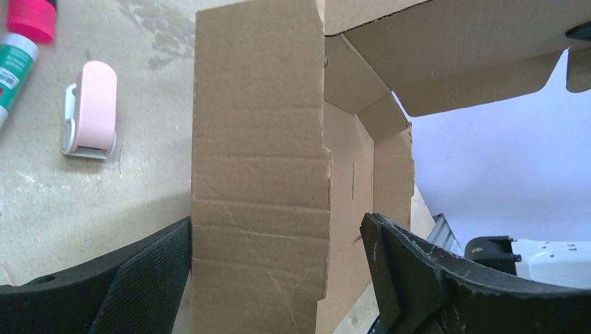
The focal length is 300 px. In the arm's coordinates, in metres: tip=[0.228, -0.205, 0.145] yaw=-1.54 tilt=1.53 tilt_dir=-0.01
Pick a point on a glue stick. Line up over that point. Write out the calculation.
Glue stick: pixel (19, 50)
Going straight down, the gripper lands at: (163, 281)
Gap right in the image ≈ -0.147 m
Gap up in the image ≈ 0.114 m
Image right, in the arm's axes = (cos(yaw), sin(yaw)) = (cos(-1.54), sin(-1.54)) = (0.031, -1.000)
Image up, in the arm's axes = (-sin(yaw), cos(yaw)) = (1.000, 0.031)
Move = gap right × image right + gap up × image up = -0.147 × (0.031, -1.000) + 0.114 × (1.000, 0.031) = (0.109, 0.151) m
New position = tip + move = (0.228, -0.205) + (0.109, 0.151) = (0.337, -0.054) m
Distance to move = √(0.109² + 0.151²) = 0.186 m
Lined up before the move (within 0.02 m)? 0.186 ≥ 0.02, so no
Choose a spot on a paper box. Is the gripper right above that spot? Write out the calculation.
Paper box: pixel (302, 156)
Going straight down, the gripper lands at: (163, 281)
Gap right in the image ≈ -0.025 m, ignoring height (the point only appears right of the landing spot because of the viewpoint)
Gap up in the image ≈ 0.002 m
Image right, in the arm's axes = (cos(yaw), sin(yaw)) = (cos(-1.54), sin(-1.54)) = (0.031, -1.000)
Image up, in the arm's axes = (-sin(yaw), cos(yaw)) = (1.000, 0.031)
Move = gap right × image right + gap up × image up = -0.025 × (0.031, -1.000) + 0.002 × (1.000, 0.031) = (0.001, 0.025) m
New position = tip + move = (0.228, -0.205) + (0.001, 0.025) = (0.229, -0.180) m
Distance to move = √(0.001² + 0.025²) = 0.025 m
Lined up (within 0.02 m)? 0.025 ≥ 0.02, so no
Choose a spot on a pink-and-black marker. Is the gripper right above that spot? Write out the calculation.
Pink-and-black marker: pixel (31, 13)
Going straight down, the gripper lands at: (163, 281)
Gap right in the image ≈ -0.157 m
Gap up in the image ≈ 0.153 m
Image right, in the arm's axes = (cos(yaw), sin(yaw)) = (cos(-1.54), sin(-1.54)) = (0.031, -1.000)
Image up, in the arm's axes = (-sin(yaw), cos(yaw)) = (1.000, 0.031)
Move = gap right × image right + gap up × image up = -0.157 × (0.031, -1.000) + 0.153 × (1.000, 0.031) = (0.148, 0.162) m
New position = tip + move = (0.228, -0.205) + (0.148, 0.162) = (0.376, -0.043) m
Distance to move = √(0.148² + 0.162²) = 0.219 m
Lined up (within 0.02 m)? 0.219 ≥ 0.02, so no
